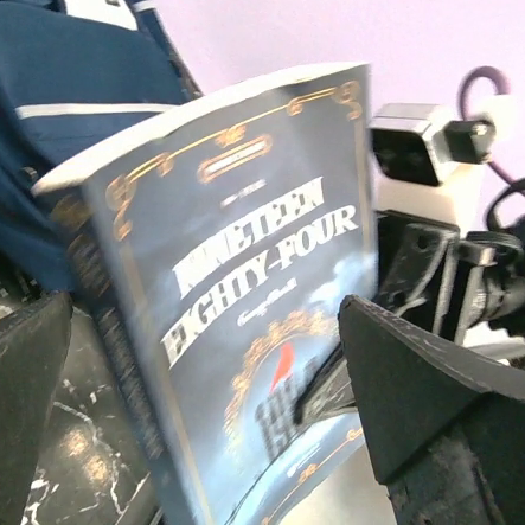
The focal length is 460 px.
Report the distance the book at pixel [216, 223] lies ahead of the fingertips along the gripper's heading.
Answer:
29mm or so.
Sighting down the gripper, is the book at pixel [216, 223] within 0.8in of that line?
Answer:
yes
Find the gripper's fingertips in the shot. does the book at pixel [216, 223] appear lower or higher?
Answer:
The book at pixel [216, 223] is higher in the shot.
